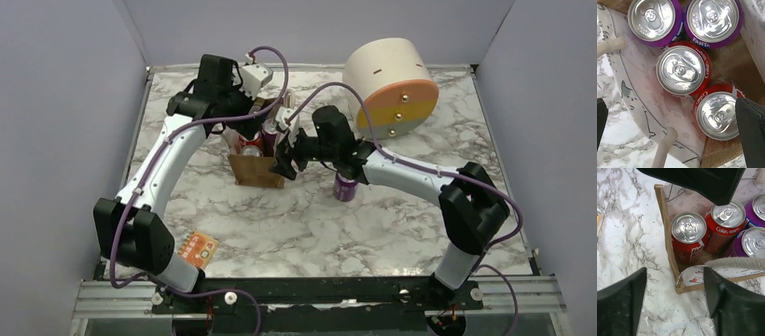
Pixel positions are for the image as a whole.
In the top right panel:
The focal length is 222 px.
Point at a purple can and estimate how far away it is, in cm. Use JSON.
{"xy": [713, 16], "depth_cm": 23.0}
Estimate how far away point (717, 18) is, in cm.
22.9
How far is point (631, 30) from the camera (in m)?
0.24
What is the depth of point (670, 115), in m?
0.27
